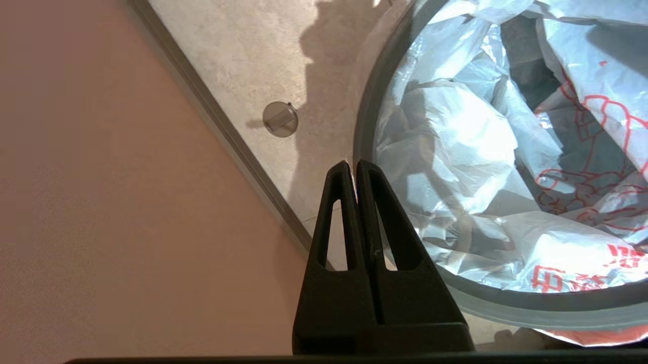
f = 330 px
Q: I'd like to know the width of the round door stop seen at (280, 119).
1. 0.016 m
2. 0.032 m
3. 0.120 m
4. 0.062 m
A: 4
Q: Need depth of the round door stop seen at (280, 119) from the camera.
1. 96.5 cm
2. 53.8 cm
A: 2
